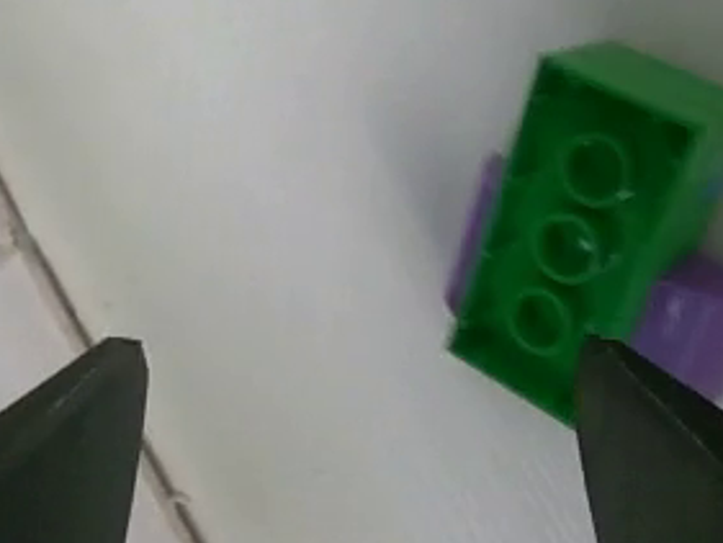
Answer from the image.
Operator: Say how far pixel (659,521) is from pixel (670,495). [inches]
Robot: Going straight from pixel (659,521) to pixel (670,495) covers 0.2 inches.
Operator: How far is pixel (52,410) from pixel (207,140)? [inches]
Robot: The vector from pixel (52,410) to pixel (207,140) has a length of 6.8 inches.
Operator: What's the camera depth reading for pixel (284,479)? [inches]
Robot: Pixel (284,479) sits 11.5 inches from the camera.
